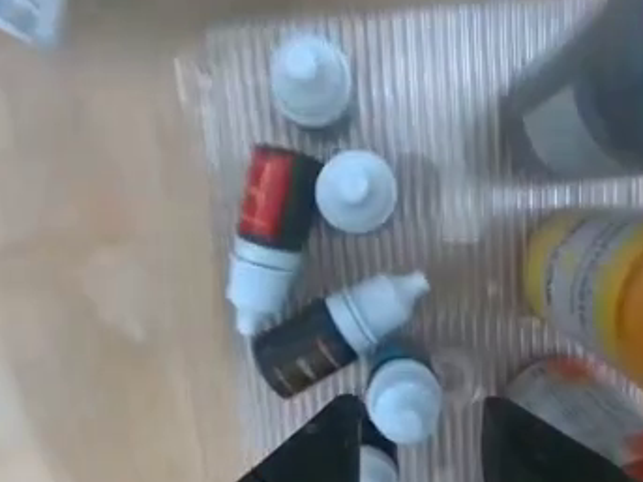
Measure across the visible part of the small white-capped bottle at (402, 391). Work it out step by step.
True size: about 1.7 cm
Endpoints: (366, 391), (441, 391)
Size in the image = 441 - 366 = 75 px
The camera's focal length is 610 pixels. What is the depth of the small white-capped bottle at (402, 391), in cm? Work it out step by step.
Depth = focal length * true size / size in the image = 610 * 1.7 / 75 = 13.8 cm
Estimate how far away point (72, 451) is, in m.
0.186
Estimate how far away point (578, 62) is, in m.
0.102
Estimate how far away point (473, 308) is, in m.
0.174
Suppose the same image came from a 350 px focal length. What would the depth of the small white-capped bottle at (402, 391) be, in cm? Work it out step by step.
Depth = focal length * true size / size in the image = 350 * 1.7 / 75 = 7.9 cm
